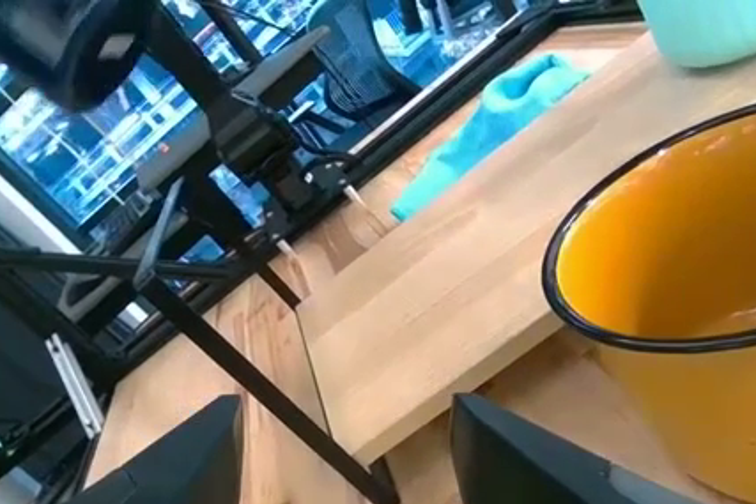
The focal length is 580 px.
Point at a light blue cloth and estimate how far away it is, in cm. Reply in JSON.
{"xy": [533, 85], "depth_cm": 47.4}
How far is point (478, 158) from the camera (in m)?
0.514
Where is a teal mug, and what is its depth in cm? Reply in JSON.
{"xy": [710, 32], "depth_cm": 29.9}
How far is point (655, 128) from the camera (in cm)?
31.6
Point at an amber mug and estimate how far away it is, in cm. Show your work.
Location: (700, 259)
Edge pixels: (699, 124), (699, 480)
Apparent span = 480 - 124 = 356 px
Actual span ~ 12.8 cm
Distance from the camera = focal length * actual span / apparent span = 580 * 12.8 / 356 = 20.9 cm
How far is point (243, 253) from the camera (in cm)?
76.6
